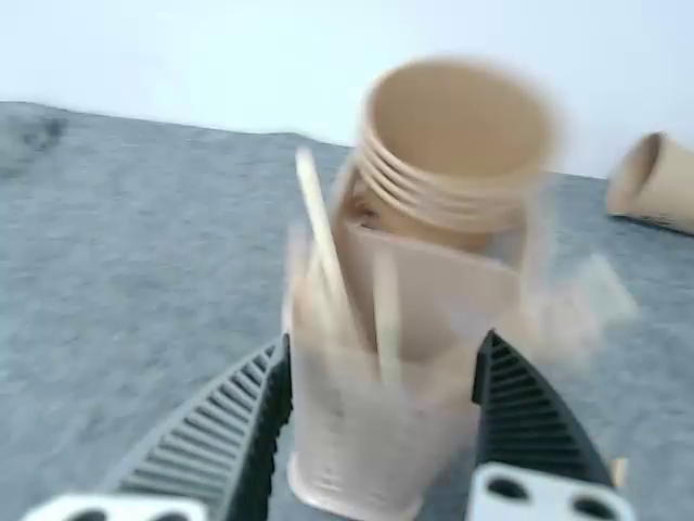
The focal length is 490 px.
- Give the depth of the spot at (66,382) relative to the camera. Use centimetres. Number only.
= 25.3
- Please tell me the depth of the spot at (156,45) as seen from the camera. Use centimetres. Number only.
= 39.4
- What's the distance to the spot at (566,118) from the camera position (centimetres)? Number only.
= 40.8
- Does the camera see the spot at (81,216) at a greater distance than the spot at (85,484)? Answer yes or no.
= Yes.
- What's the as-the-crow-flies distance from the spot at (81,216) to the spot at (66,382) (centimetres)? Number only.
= 11.2
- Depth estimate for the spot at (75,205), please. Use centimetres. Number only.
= 32.0
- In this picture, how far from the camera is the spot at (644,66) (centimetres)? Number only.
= 37.3
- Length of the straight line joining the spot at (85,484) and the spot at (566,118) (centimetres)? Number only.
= 41.6
